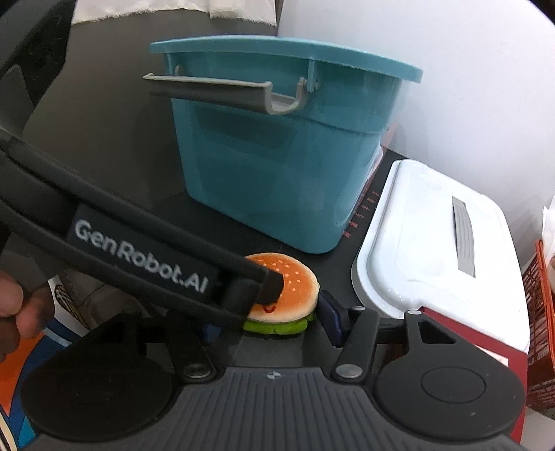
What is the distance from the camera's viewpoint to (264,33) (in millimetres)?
302

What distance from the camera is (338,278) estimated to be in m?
0.182

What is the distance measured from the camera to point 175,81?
0.117m

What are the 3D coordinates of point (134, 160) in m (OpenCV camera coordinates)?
(-0.141, -0.080, 0.233)

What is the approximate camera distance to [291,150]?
14.0cm

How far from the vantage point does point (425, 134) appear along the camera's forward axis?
0.348 meters

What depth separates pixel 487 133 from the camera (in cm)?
27.5

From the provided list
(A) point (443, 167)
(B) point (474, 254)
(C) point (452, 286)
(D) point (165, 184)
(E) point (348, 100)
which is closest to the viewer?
(E) point (348, 100)

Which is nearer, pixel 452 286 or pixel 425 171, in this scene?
pixel 452 286

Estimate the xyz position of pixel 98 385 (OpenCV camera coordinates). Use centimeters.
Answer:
(-4.1, 3.5, 4.5)

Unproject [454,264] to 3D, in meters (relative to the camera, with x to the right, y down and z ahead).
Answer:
(0.142, 0.020, 0.171)

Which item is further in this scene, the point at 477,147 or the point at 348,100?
the point at 477,147

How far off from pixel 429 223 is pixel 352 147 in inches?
5.19

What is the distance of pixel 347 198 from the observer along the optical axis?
15.0cm

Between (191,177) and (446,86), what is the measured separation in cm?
37.7

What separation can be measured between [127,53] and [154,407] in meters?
0.266

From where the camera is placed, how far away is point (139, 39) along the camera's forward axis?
0.169 m

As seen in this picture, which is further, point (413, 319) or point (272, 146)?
point (272, 146)

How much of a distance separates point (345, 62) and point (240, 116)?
2.85 inches

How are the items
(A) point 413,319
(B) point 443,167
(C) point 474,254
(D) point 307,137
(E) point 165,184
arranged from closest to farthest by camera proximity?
(A) point 413,319 < (D) point 307,137 < (C) point 474,254 < (E) point 165,184 < (B) point 443,167

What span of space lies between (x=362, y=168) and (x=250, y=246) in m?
0.099

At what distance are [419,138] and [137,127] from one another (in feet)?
1.317

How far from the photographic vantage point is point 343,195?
0.147 meters
